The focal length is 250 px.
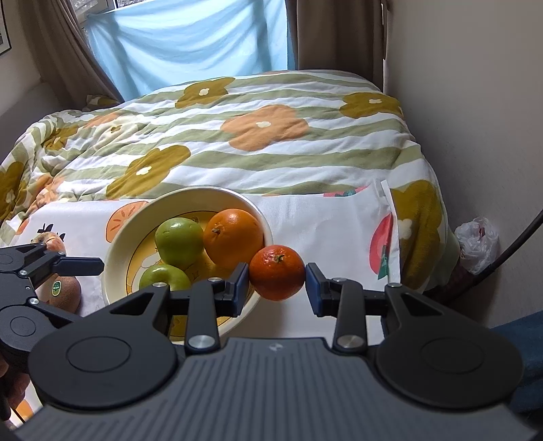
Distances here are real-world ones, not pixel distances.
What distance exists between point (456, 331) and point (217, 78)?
1.31 metres

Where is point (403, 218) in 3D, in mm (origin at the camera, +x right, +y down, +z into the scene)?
(269, 22, 483)

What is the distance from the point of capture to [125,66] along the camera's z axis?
1.27 m

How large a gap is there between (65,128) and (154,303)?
158.9 centimetres

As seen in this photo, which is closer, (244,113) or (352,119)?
(352,119)

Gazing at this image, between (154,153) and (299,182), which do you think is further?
(154,153)

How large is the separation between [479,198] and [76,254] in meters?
0.95

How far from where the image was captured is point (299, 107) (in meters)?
0.86

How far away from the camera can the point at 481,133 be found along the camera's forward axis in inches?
20.19

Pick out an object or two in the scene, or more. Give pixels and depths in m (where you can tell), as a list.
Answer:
- brown stickered fruit (63,292)
- small mandarin (277,273): 0.132 m

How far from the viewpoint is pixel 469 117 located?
1.812 ft

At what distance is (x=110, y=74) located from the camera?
129.8cm

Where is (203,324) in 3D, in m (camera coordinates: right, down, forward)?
(-0.021, 0.034, 0.067)

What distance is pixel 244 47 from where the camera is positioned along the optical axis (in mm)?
1273

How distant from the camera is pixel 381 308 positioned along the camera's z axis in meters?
0.08

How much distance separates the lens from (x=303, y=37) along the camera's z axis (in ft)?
3.58

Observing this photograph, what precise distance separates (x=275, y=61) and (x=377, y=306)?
5.125ft

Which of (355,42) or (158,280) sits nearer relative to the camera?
(158,280)
